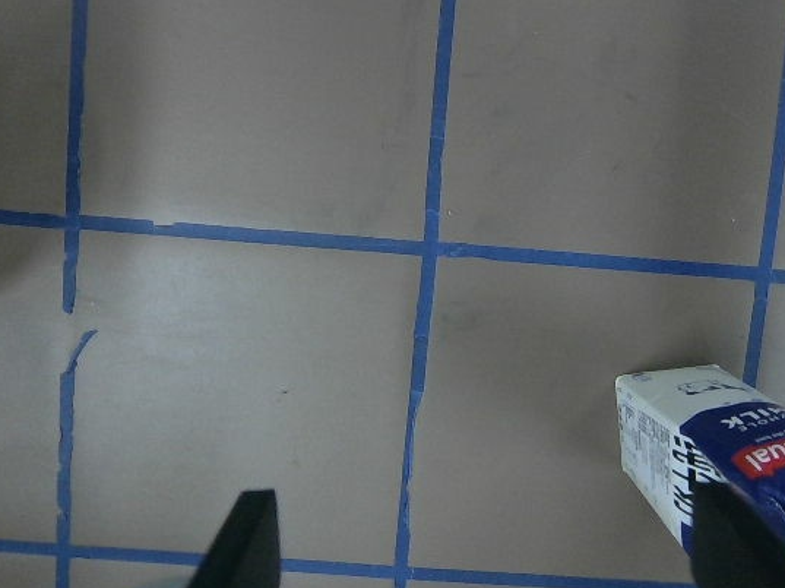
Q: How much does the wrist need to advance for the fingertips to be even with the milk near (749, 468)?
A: around 15.6 cm
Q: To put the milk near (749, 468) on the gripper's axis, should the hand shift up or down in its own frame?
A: down
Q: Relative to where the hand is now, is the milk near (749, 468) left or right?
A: right
